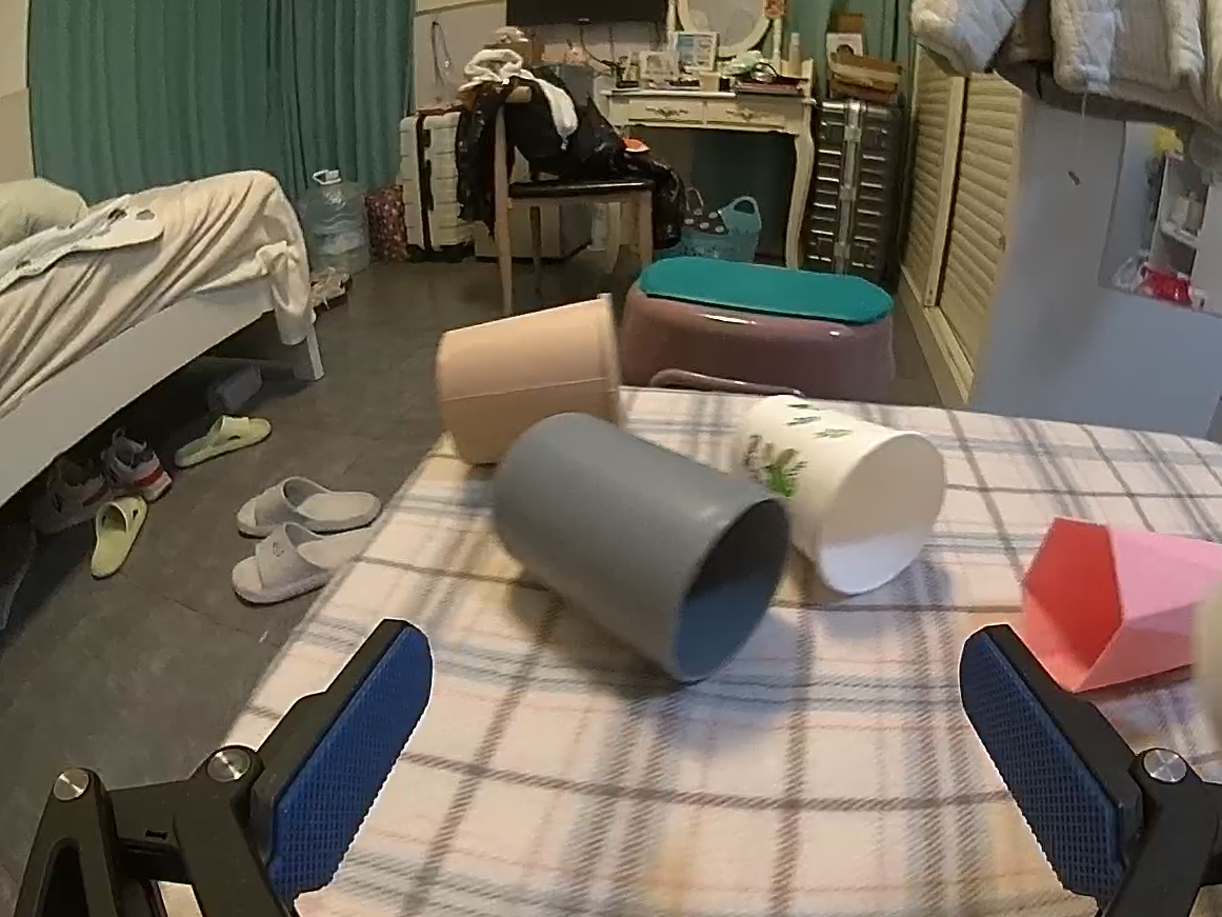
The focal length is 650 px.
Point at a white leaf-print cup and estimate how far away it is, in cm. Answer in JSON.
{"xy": [845, 497], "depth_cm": 24.0}
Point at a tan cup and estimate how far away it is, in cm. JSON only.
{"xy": [524, 376], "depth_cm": 30.2}
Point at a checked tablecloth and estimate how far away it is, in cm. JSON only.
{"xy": [719, 830], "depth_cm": 17.2}
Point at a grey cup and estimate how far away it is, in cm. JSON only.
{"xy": [645, 544], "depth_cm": 20.2}
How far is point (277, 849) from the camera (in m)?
0.05
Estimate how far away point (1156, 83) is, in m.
0.71
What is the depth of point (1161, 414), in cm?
114.3
